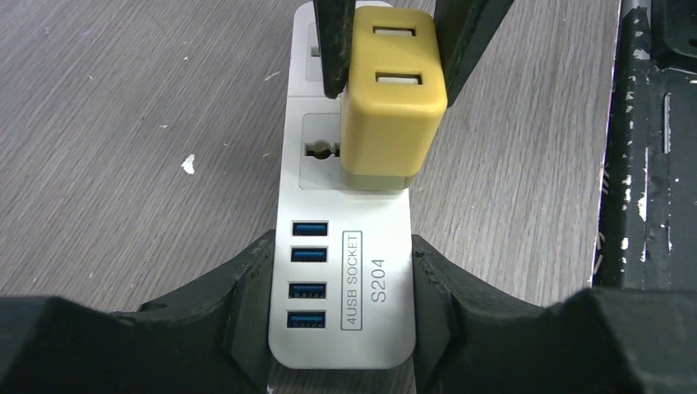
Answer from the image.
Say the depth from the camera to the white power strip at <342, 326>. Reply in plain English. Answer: That's 114 mm.
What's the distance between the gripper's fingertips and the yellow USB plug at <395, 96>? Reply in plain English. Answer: Roughly 76 mm.
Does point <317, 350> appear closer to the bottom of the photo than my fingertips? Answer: Yes.
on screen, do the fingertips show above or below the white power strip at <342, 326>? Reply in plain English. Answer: The fingertips appear above the white power strip at <342, 326> in the image.
